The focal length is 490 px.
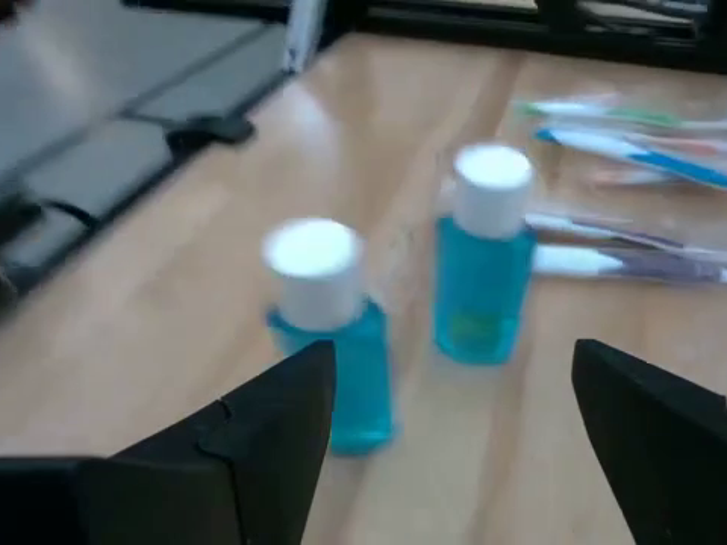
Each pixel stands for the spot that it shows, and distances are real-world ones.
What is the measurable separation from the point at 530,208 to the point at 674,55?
27.9cm

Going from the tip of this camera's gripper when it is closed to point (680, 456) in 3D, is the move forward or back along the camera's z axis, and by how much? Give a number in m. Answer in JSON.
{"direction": "back", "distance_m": 0.041}

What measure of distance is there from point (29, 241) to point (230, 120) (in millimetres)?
146

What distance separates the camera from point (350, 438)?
0.17 m

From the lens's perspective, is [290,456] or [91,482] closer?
[91,482]

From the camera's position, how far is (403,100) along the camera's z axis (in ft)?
1.26

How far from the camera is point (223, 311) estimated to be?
9.18 inches

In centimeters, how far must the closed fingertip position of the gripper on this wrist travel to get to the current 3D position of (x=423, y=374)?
9.4

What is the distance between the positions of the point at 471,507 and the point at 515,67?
381 millimetres

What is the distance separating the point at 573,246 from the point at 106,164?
0.986 ft

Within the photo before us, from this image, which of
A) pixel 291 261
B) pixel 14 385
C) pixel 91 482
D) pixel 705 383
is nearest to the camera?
pixel 91 482

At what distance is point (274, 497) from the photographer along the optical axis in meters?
0.07

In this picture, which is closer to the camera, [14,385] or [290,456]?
[290,456]

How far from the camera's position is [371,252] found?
256 millimetres

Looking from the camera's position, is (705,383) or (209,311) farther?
(209,311)

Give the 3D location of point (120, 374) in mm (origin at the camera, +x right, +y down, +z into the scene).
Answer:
(-100, 42, 211)

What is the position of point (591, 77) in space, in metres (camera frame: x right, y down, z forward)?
(0.193, -0.165, 0.400)

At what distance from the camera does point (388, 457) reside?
0.17 metres

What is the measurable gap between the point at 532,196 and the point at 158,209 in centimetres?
21.8

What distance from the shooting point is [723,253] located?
233mm

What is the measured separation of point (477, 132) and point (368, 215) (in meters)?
0.12

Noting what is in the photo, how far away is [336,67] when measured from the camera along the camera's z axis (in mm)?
438

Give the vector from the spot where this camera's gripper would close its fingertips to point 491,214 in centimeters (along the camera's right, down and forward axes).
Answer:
(1.9, -3.6, 4.0)

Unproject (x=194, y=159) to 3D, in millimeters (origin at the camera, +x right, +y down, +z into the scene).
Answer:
(-110, -74, 333)

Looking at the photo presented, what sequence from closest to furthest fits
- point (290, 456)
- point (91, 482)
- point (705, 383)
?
point (91, 482) → point (290, 456) → point (705, 383)

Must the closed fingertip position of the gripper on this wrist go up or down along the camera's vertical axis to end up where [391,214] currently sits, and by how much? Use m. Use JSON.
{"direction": "up", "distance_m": 0.052}

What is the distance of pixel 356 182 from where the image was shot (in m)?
0.30
